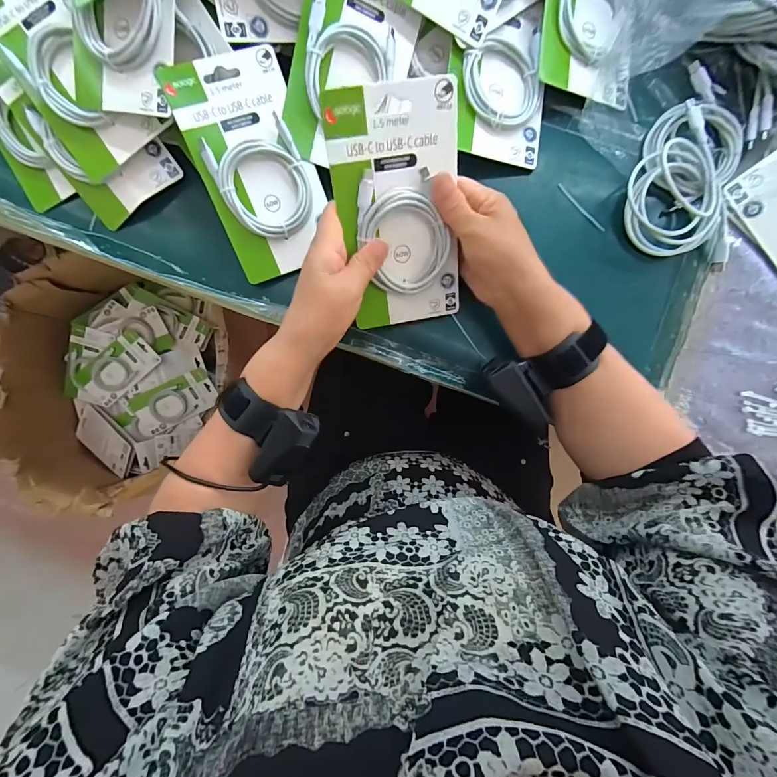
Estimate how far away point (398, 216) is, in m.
0.304
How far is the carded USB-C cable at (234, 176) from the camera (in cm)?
34.5
